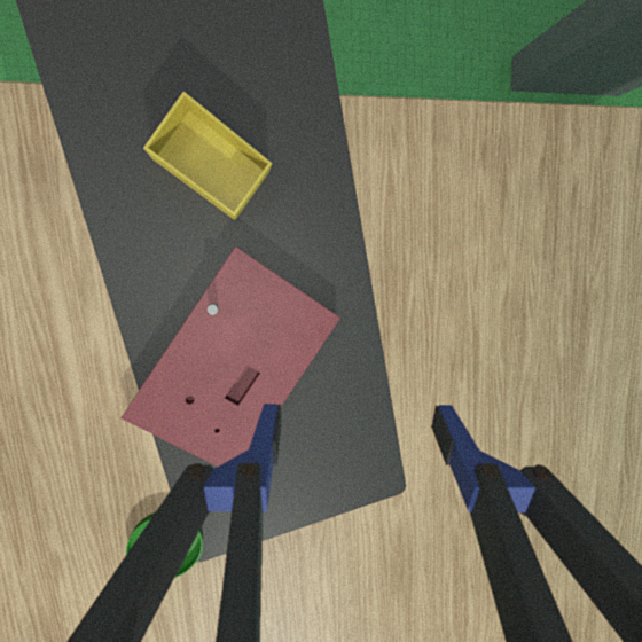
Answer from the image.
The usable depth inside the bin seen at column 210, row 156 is 2.9 cm.
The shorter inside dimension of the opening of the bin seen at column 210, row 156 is 4.9 cm.
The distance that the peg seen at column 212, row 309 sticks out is 1.7 cm.
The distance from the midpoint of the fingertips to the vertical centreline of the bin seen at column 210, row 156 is 15.2 cm.
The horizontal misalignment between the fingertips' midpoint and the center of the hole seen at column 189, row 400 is 10.9 cm.
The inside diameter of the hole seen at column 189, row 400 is 0.8 cm.
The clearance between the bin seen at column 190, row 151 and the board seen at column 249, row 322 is 2.4 cm.
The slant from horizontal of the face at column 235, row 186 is 0°.
